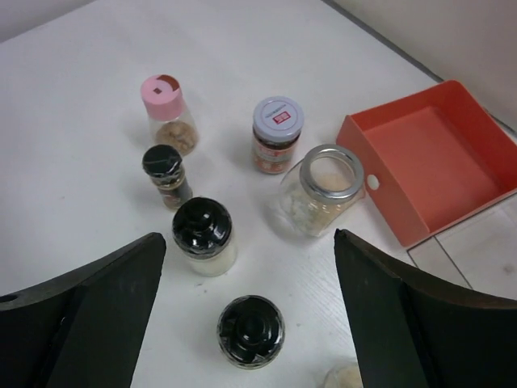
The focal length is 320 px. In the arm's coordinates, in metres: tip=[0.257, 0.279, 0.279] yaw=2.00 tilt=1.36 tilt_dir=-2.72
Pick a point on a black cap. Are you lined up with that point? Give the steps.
Black cap: pixel (250, 327)
Spot straight below the gripper: (246, 297)
Error right in the image ~ 0.004 m
Error up in the image ~ -0.026 m
Image right, in the arm's axes = (cos(yaw), sin(yaw)) = (cos(2.00), sin(2.00)) = (-0.416, 0.909)
Image up, in the arm's axes = (-sin(yaw), cos(yaw)) = (-0.909, -0.416)
Move = error right * image right + error up * image up = 0.004 * (-0.416, 0.909) + (-0.026) * (-0.909, -0.416) = (0.022, 0.014) m
Target = tip + move = (0.257, 0.279) + (0.022, 0.014) = (0.279, 0.293) m
Length of the move = sqrt(0.022**2 + 0.014**2) = 0.026 m
Lined up (within 0.02 m)? 0.026 >= 0.02, so no
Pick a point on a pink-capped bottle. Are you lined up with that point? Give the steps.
Pink-capped bottle: pixel (171, 121)
Spot straight below the gripper: (246, 297)
Error right in the image ~ -0.095 m
Error up in the image ~ 0.215 m
Image right, in the arm's axes = (cos(yaw), sin(yaw)) = (cos(2.00), sin(2.00)) = (-0.416, 0.909)
Image up, in the arm's axes = (-sin(yaw), cos(yaw)) = (-0.909, -0.416)
Move = error right * image right + error up * image up = -0.095 * (-0.416, 0.909) + 0.215 * (-0.909, -0.416) = (-0.156, -0.176) m
Target = tip + move = (0.257, 0.279) + (-0.156, -0.176) = (0.101, 0.103) m
Length of the move = sqrt((-0.156)**2 + (-0.176)**2) = 0.235 m
Lined up (within 0.02 m)? 0.235 >= 0.02, so no
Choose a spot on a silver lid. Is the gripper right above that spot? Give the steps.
Silver lid: pixel (329, 197)
Spot straight below the gripper: (246, 297)
Error right in the image ~ 0.084 m
Error up in the image ~ 0.101 m
Image right, in the arm's axes = (cos(yaw), sin(yaw)) = (cos(2.00), sin(2.00)) = (-0.416, 0.909)
Image up, in the arm's axes = (-sin(yaw), cos(yaw)) = (-0.909, -0.416)
Move = error right * image right + error up * image up = 0.084 * (-0.416, 0.909) + 0.101 * (-0.909, -0.416) = (-0.127, 0.034) m
Target = tip + move = (0.257, 0.279) + (-0.127, 0.034) = (0.130, 0.313) m
Length of the move = sqrt((-0.127)**2 + 0.034**2) = 0.131 m
Lined up (within 0.02 m)? 0.131 >= 0.02, so no
